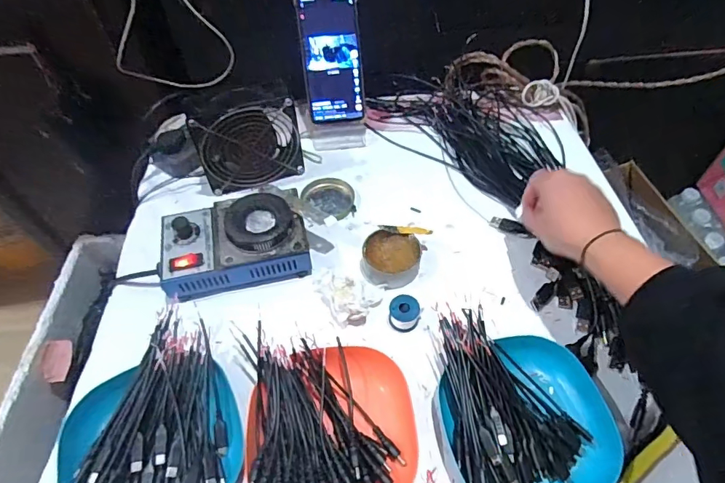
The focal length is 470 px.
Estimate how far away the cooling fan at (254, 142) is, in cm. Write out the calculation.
Edge pixels: (200, 159), (300, 134)
Physical size ≈ 12.5 cm
Size in the image = sqrt((300 - 200)^2 + (159 - 134)^2) = 103 px
Depth = focal length * physical size / size in the image = 470 * 12.5 / 103 = 57.0 cm
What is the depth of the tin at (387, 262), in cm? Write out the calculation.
Edge pixels: (361, 259), (420, 259)
Physical size ≈ 6.6 cm
Size in the image = 420 - 361 = 59 px
Depth = focal length * physical size / size in the image = 470 * 6.6 / 59 = 52.6 cm
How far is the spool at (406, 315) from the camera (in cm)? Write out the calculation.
Edge pixels: (404, 294), (404, 332)
Physical size ≈ 3.9 cm
Size in the image = 332 - 294 = 38 px
Depth = focal length * physical size / size in the image = 470 * 3.9 / 38 = 48.2 cm
